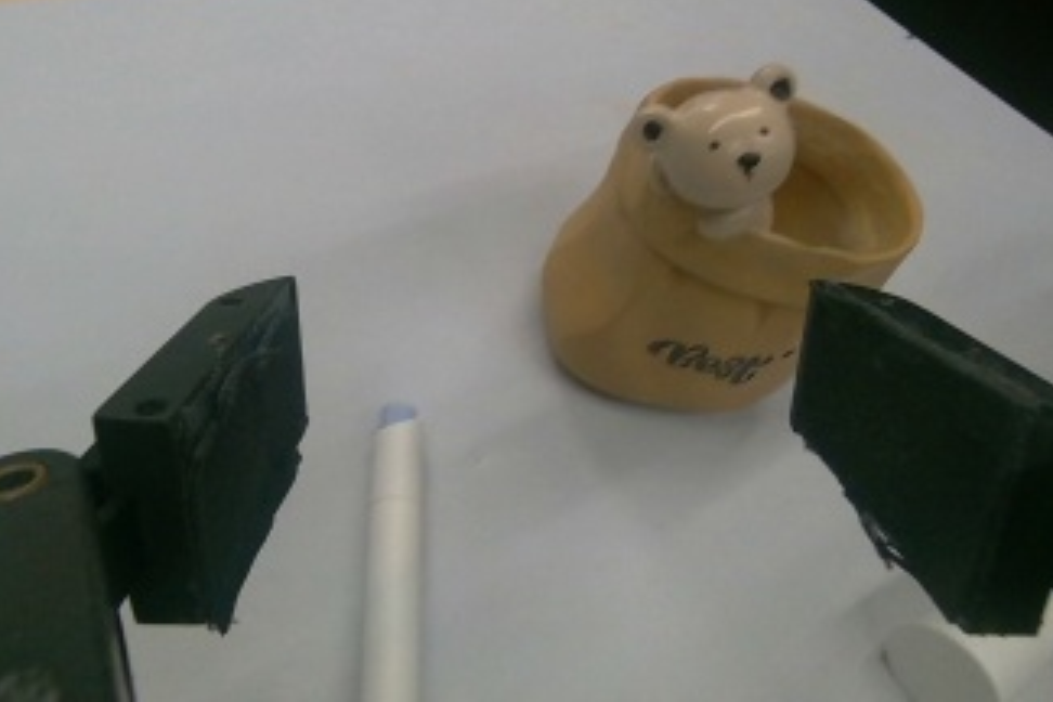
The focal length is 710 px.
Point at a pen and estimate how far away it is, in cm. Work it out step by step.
Location: (398, 466)
Endpoints: (369, 552), (421, 553)
Size in the image = √((421 - 369)² + (553 - 552)²) = 52 px
True size ≈ 1.3 cm
Depth = focal length × true size / size in the image = 710 × 1.3 / 52 = 17.8 cm
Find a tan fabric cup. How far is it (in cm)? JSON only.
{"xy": [677, 303], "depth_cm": 18.2}
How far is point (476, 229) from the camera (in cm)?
25.5
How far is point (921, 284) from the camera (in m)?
0.291
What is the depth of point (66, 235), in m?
0.216
